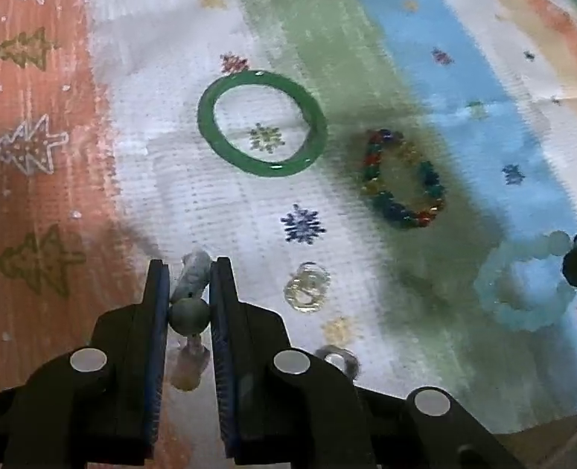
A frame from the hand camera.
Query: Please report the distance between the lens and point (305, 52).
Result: Approximately 305 mm.
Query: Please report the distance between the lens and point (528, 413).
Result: Approximately 243 mm.
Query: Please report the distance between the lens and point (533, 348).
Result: Approximately 263 mm.
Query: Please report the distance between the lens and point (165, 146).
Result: Approximately 235 mm.
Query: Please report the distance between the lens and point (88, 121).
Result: Approximately 224 mm.
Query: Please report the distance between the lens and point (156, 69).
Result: Approximately 254 mm.
